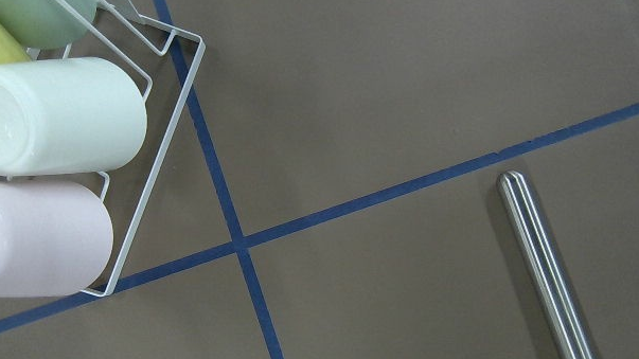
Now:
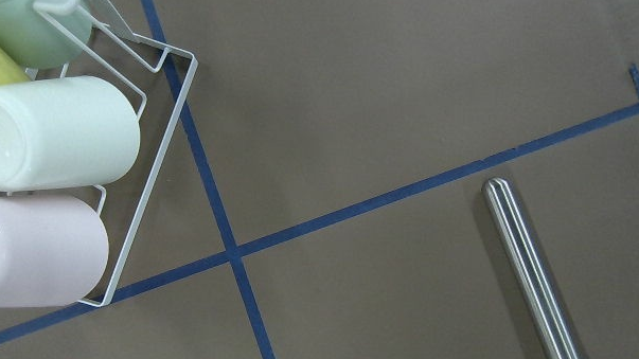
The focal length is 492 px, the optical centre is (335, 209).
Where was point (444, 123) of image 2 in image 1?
[459, 113]
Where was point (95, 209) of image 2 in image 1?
[99, 196]
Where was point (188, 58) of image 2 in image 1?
[195, 41]
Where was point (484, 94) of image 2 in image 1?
[501, 84]
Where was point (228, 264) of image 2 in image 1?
[234, 255]
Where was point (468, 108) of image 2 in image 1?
[484, 98]
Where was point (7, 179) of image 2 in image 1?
[9, 163]
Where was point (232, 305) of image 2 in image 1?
[238, 297]
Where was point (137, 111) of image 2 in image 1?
[143, 95]
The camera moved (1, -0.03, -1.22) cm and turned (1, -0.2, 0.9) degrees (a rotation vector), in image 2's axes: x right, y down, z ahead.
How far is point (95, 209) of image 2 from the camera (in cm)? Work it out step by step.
Same point in image 1: (99, 196)
Lens distortion: small
With the camera's turn undone = (99, 196) rotated by (-1, 0.2, -0.9) degrees = (101, 208)
Shift in x = 101 - 95 = 6 px, too small to triangulate
Estimated depth ≈ 42.2 cm
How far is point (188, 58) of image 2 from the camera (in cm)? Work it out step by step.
Same point in image 1: (195, 41)
Lens distortion: small
With the camera's turn undone = (195, 41) rotated by (-1, 0.2, -0.9) degrees = (195, 53)
Shift in x = 195 - 188 = 7 px, too small to triangulate
Estimated depth ≈ 44.1 cm
